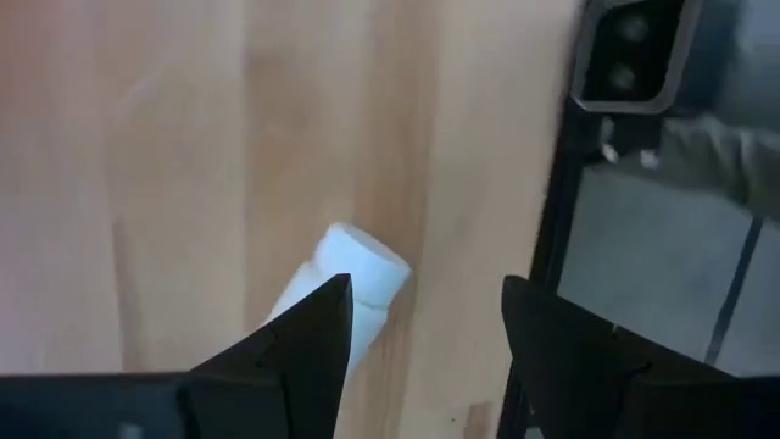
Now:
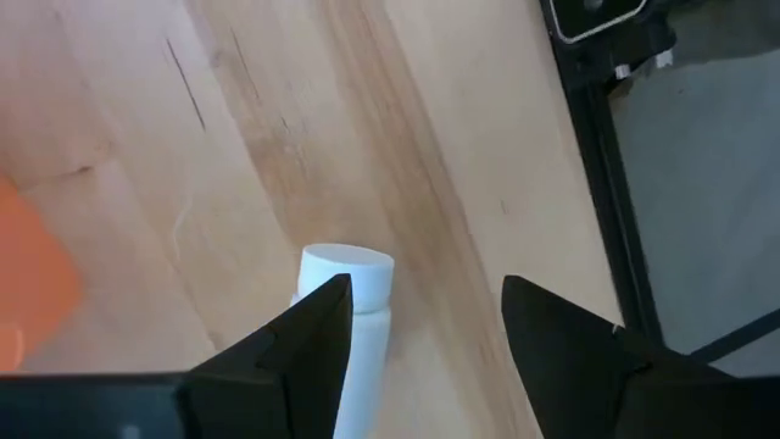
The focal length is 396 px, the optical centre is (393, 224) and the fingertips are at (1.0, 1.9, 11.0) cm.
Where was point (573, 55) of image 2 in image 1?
[576, 120]
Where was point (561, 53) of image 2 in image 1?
[570, 113]
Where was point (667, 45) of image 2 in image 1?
[654, 144]
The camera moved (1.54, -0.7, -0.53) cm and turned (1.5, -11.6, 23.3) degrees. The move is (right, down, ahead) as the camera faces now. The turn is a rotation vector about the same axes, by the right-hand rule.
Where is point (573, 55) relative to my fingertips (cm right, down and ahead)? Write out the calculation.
Same point in image 1: (576, 120)
Lens distortion: small
Corrected for the turn = (576, 120) rotated by (-1.5, 11.6, -23.3) degrees = (617, 33)
Parallax in x = 617 - 573 = 44 px
Pixels from centre = 617 - 393 = 224 px
Depth = (focal length · move right - pixels from centre · move ahead) / parallax = (396 · 1.54 - 224 · (-0.53)) / 44 = (609.84 - (-118.72)) / 44 = 728.56 / 44 = 16.6 cm
Right of the camera = (x - centre x) · depth / focal length = (573 - 393) · 16.6 / 396 = 7.5 cm
Down from the camera = (y - centre y) · depth / focal length = (55 - 224) · 16.6 / 396 = -7.1 cm
From the fingertips = (right, down, depth) - fingertips = (7.5, -7.1, 16.6) - (1.0, 1.9, 11.0) = (6.5, -9.0, 5.6) cm
If I closed now, would that point be between the fingertips? no
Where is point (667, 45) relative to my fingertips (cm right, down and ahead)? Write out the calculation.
Same point in image 1: (654, 144)
Lens distortion: small
Corrected for the turn = (654, 144) rotated by (-1.5, 11.6, -23.3) degrees = (719, 13)
Parallax in x = 719 - 667 = 52 px
Pixels from centre = 719 - 393 = 326 px
Depth = (focal length · move right - pixels from centre · move ahead) / parallax = (396 · 1.54 - 326 · (-0.53)) / 52 = (609.84 - (-172.78)) / 52 = 782.62 / 52 = 15.1 cm
Right of the camera ≈ 10.6 cm
Down from the camera ≈ -6.9 cm
From the fingertips = (right, down, depth) - fingertips = (10.6, -6.9, 15.1) - (1.0, 1.9, 11.0) = (9.6, -8.8, 4.1) cm
If I closed now, would that point be between the fingertips? no
